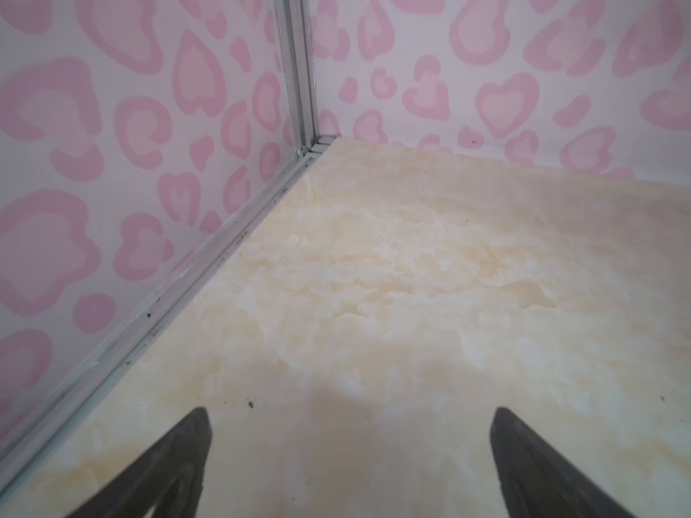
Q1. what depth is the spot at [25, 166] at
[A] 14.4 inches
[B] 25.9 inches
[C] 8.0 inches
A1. C

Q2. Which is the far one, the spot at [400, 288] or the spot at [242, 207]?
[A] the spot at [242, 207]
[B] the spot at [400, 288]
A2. A

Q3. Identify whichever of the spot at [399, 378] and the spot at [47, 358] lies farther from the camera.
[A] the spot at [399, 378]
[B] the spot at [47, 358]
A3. B

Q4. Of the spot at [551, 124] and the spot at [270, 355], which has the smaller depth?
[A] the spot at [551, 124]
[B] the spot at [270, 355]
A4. B

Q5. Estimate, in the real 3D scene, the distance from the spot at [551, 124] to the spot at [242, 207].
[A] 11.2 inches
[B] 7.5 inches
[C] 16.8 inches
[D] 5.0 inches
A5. C

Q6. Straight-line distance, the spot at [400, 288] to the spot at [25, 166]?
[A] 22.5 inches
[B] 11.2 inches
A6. B

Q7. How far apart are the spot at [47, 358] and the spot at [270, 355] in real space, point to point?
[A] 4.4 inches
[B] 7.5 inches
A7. B

